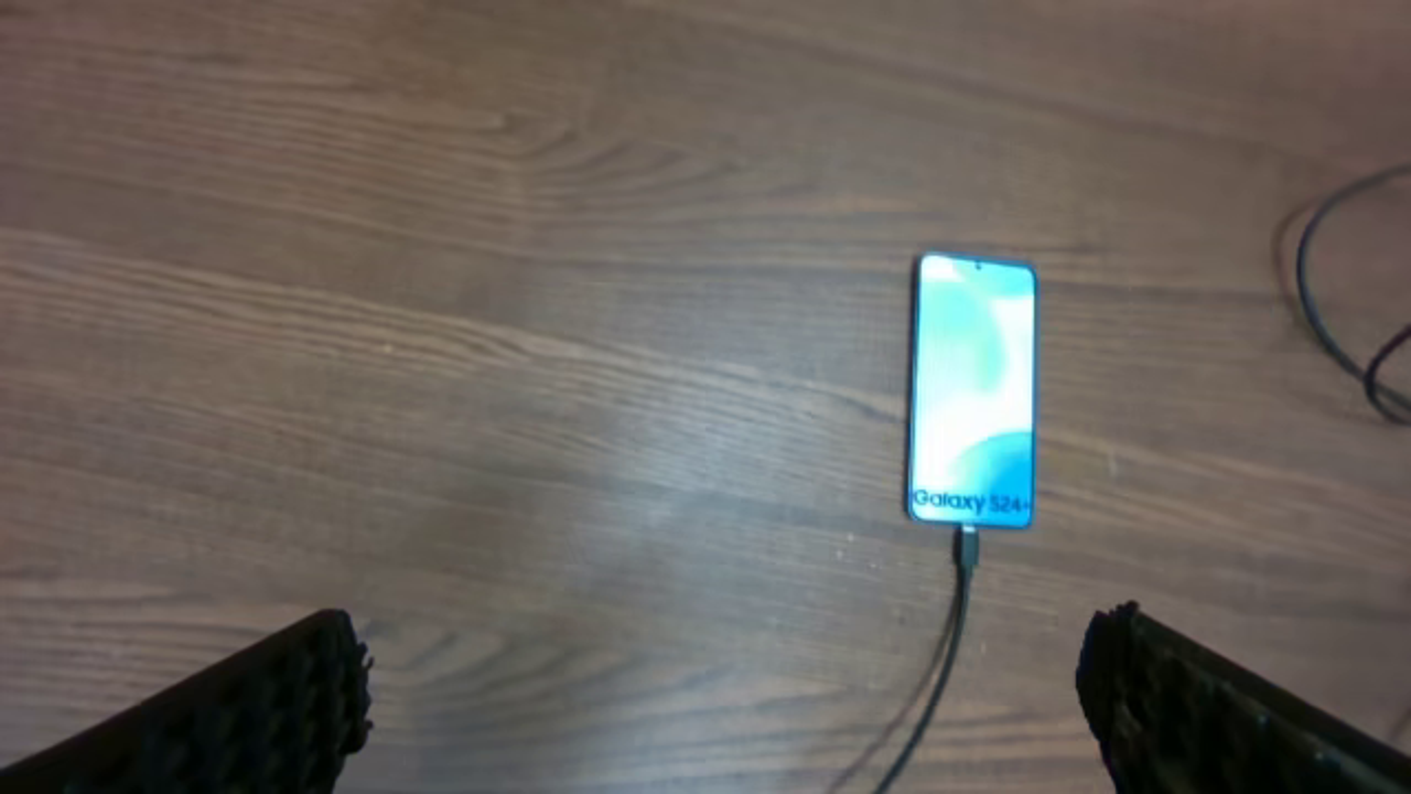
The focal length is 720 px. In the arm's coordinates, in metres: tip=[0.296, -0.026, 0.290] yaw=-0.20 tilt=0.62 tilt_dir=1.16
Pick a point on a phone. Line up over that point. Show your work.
Phone: pixel (973, 477)
Going straight down, the gripper lands at: (621, 542)
Error right in the picture ≈ 0.198 m
Error up in the picture ≈ 0.037 m
Picture right, in the arm's axes = (cos(yaw), sin(yaw)) = (cos(-0.20), sin(-0.20)) = (0.980, -0.199)
Picture up, in the arm's axes = (-sin(yaw), cos(yaw)) = (0.199, 0.980)
Move = error right × picture right + error up × picture up = 0.198 × (0.980, -0.199) + 0.037 × (0.199, 0.980) = (0.201, -0.003) m
Target = tip + move = (0.296, -0.026) + (0.201, -0.003) = (0.497, -0.029) m
Length of the move = √(0.201² + (-0.003)²) = 0.201 m
Lined up before the move (within 0.02 m)? 0.201 ≥ 0.02, so no
